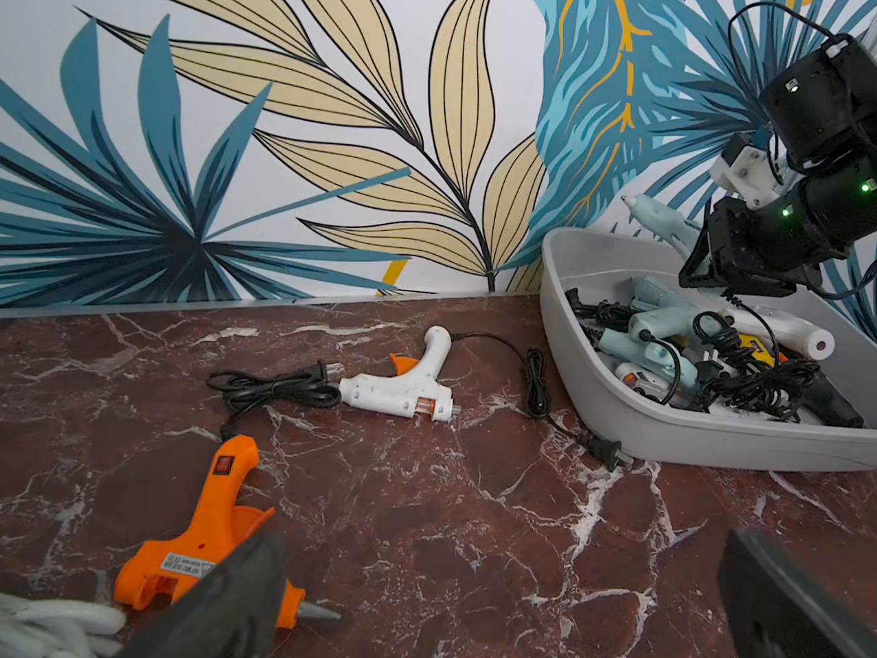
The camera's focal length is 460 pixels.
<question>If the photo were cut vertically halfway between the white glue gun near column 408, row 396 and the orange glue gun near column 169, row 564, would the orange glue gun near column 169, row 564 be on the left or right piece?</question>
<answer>Left</answer>
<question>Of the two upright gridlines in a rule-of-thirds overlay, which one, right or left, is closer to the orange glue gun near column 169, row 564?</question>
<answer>Left</answer>
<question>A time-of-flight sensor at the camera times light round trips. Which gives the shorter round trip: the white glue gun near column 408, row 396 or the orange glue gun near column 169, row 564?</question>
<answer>The orange glue gun</answer>
